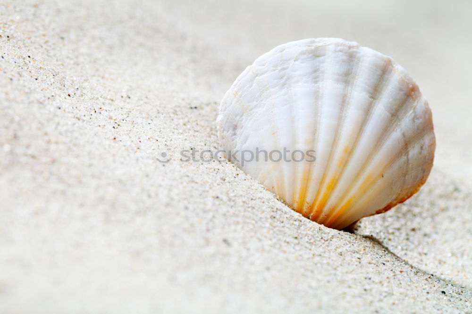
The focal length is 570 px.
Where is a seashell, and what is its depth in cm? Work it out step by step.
Position in the image: (330, 127)
Endpoints: (226, 95), (432, 164)
Size in pixels = √((432 - 226)² + (164 - 95)²) = 217 px
Actual size ≈ 4.3 cm
Distance = focal length · actual size / size in pixels = 570 · 4.3 / 217 = 11.3 cm
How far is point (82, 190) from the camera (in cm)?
9.1
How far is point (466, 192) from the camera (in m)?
0.15
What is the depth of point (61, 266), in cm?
8.1
